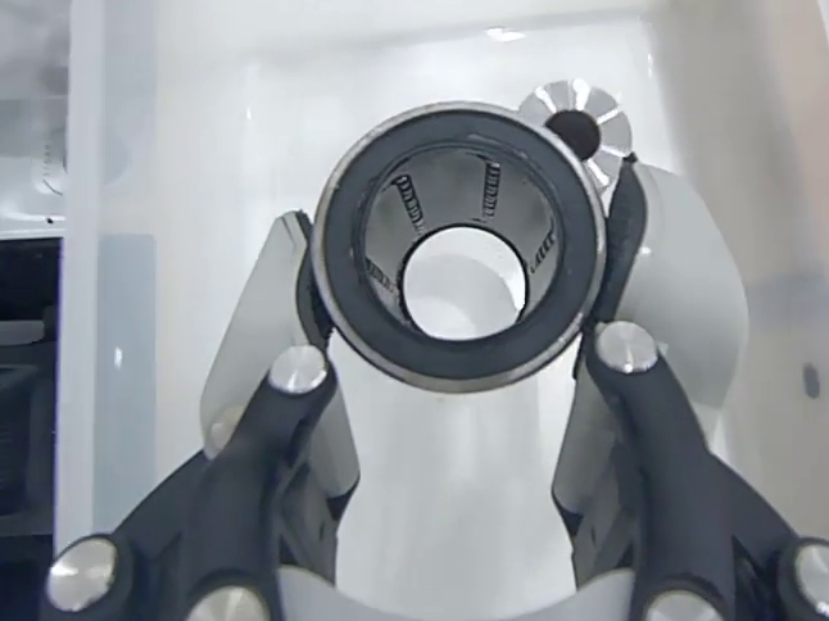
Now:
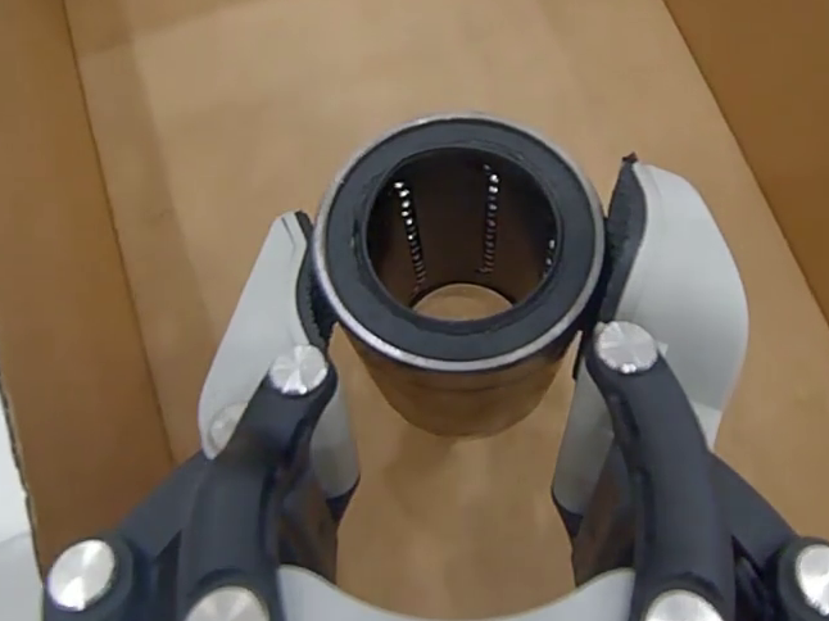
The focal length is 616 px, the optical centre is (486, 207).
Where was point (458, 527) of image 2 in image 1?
out of view
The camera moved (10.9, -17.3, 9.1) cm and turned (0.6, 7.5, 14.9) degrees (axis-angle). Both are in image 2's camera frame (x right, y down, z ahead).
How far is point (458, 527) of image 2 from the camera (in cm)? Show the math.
In image 1: out of view, so can't triangulate
Depth ≈ 17.2 cm
